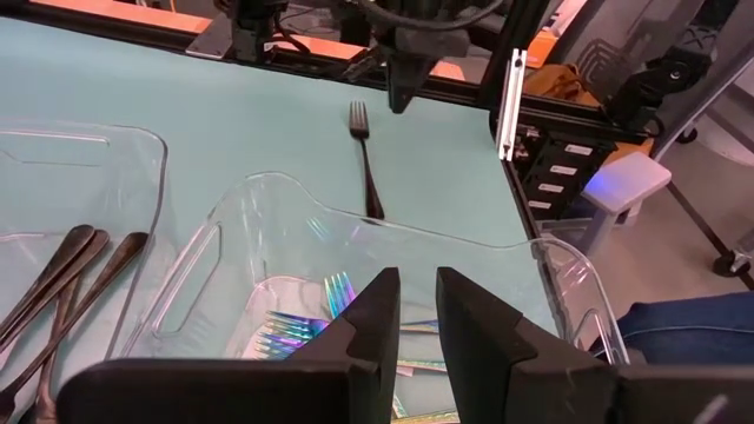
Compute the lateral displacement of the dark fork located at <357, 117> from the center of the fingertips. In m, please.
The horizontal offset in the image from the tool tip to the dark fork located at <357, 117> is 0.043 m to the left.
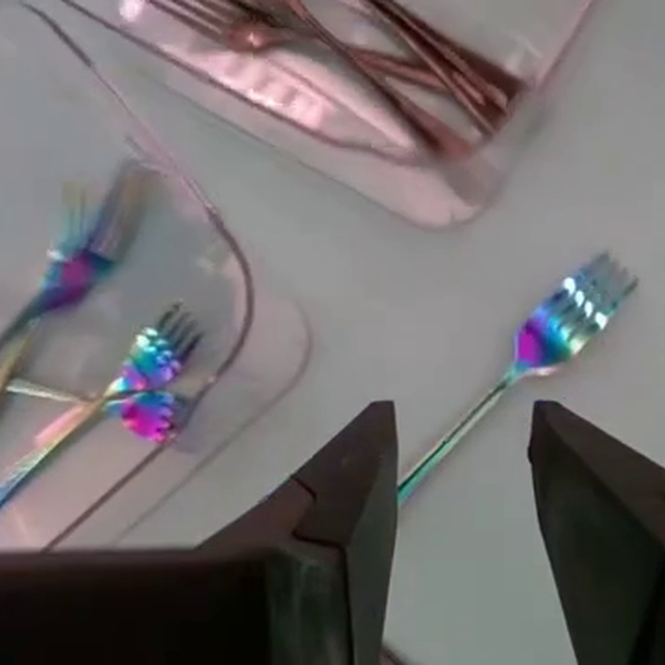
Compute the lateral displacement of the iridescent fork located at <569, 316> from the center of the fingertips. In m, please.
The horizontal offset in the image from the tool tip to the iridescent fork located at <569, 316> is 0.058 m to the right.
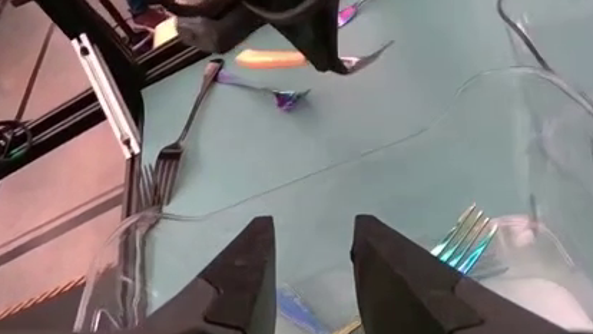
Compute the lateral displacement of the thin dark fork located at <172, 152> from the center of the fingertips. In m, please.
The horizontal offset in the image from the tool tip to the thin dark fork located at <172, 152> is 0.107 m to the left.
